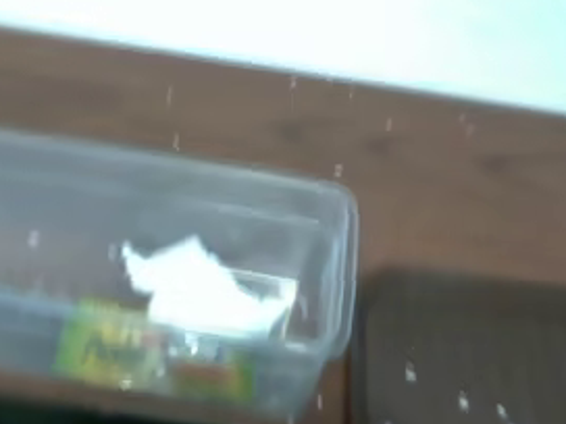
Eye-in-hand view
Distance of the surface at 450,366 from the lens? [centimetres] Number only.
48.1
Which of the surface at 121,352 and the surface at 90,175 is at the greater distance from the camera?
surface at 90,175
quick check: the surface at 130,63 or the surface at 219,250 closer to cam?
surface at 219,250
